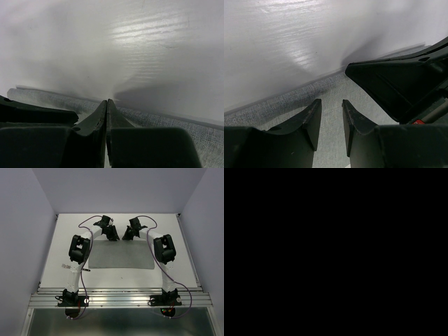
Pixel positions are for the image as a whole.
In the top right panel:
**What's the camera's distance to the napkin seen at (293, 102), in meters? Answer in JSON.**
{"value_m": 0.149}

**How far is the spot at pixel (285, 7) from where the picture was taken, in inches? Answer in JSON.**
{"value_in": 4.2}

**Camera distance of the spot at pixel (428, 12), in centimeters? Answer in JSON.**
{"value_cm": 24.0}

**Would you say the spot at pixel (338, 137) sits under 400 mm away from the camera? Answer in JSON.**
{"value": true}

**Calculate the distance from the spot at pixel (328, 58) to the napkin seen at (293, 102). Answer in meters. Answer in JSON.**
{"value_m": 0.060}

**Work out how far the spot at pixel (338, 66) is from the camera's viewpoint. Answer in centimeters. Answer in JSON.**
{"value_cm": 16.8}

